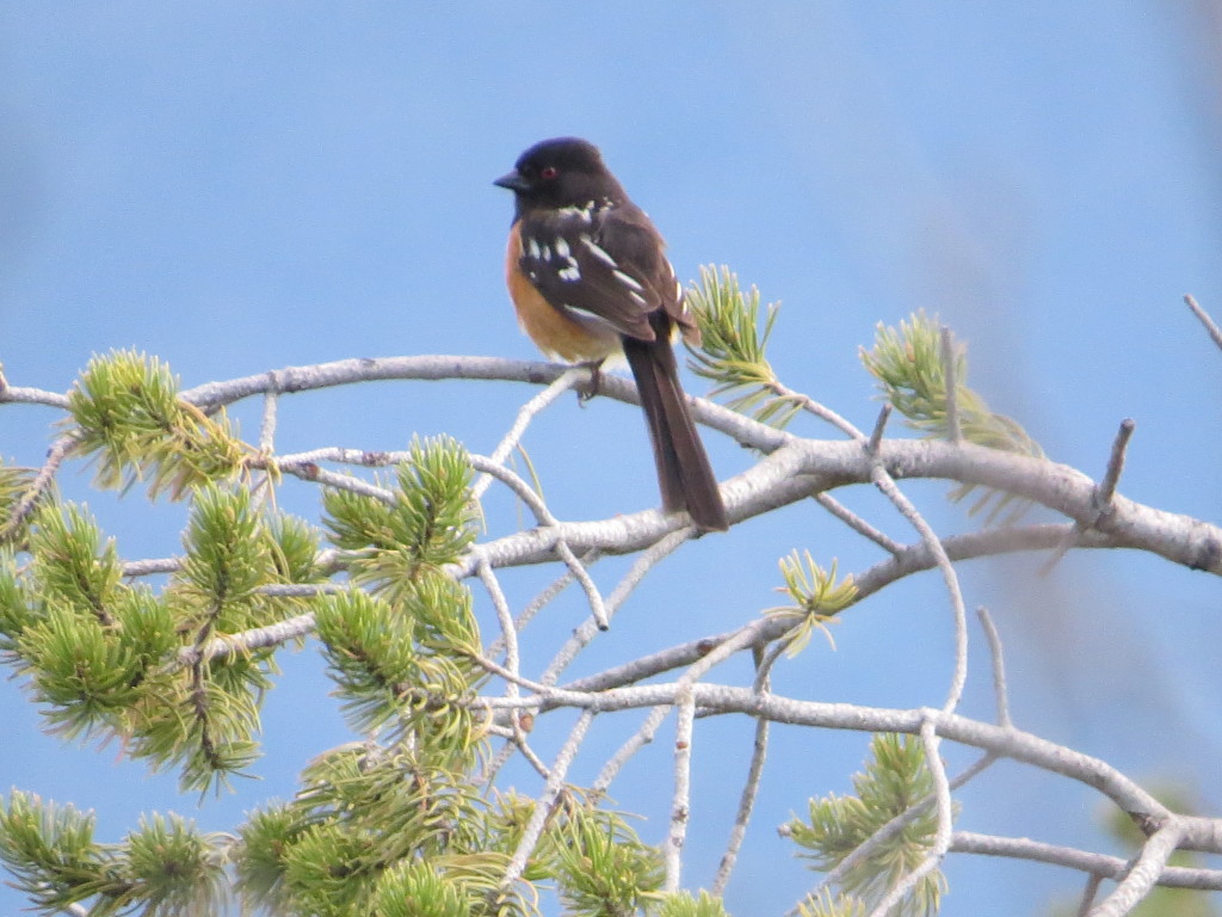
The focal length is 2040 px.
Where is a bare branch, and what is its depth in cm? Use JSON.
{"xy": [679, 795], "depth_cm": 79.8}
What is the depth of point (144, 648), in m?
0.82
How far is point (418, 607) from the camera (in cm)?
81.3
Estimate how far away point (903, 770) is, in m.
0.99
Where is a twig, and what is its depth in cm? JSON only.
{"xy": [748, 786], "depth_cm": 94.8}
